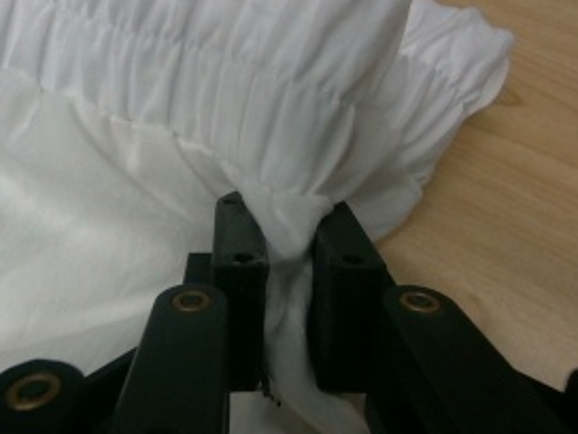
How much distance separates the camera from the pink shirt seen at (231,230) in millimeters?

not in frame

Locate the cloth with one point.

(100,188)

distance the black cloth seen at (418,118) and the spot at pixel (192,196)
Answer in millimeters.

can't see any black cloth

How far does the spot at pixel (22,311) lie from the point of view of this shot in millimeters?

89 millimeters

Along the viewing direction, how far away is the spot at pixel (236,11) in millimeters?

88 millimeters

